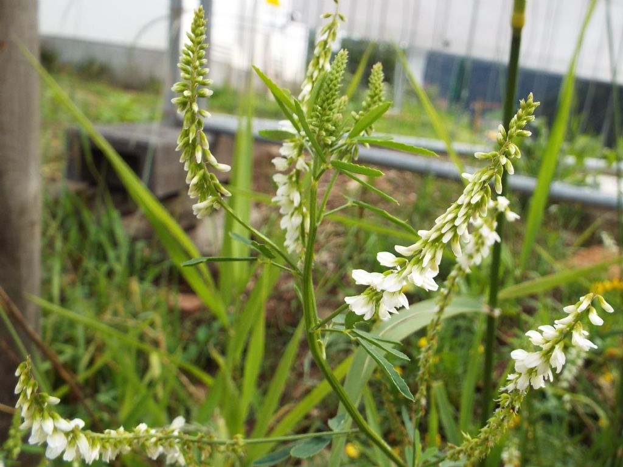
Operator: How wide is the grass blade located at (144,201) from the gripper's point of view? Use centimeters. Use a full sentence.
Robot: The estimated width of the grass blade located at (144,201) is 0.8 cm.
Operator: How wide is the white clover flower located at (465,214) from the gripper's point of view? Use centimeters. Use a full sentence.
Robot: The estimated width of the white clover flower located at (465,214) is 1.3 cm.
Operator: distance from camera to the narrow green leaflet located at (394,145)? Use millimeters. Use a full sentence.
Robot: From where the picture was taken, the narrow green leaflet located at (394,145) is about 232 mm away.
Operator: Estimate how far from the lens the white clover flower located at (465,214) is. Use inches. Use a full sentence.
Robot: In this image, the depth of the white clover flower located at (465,214) is roughly 7.9 in.
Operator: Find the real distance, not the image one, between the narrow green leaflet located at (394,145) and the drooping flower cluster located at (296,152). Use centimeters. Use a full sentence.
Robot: distance from the narrow green leaflet located at (394,145) to the drooping flower cluster located at (296,152) is roughly 2.6 cm
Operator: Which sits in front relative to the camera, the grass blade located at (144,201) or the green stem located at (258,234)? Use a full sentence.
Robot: Of the grass blade located at (144,201) and the green stem located at (258,234), nearest the camera position is the green stem.
